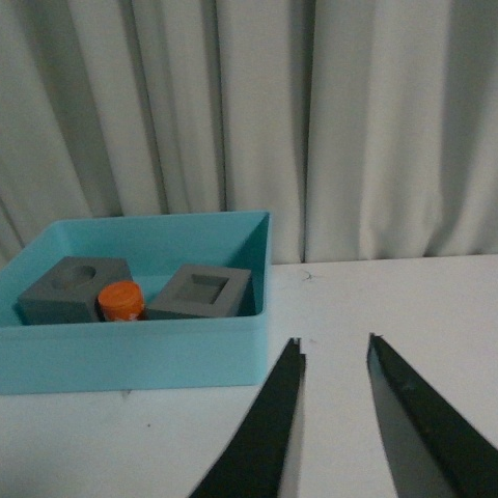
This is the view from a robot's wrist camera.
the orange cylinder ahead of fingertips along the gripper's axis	30 cm
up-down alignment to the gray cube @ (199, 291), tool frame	down 21 cm
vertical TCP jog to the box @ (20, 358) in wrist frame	down 23 cm
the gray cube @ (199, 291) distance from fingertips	40 cm
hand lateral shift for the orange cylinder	left 19 cm
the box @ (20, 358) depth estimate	41 cm
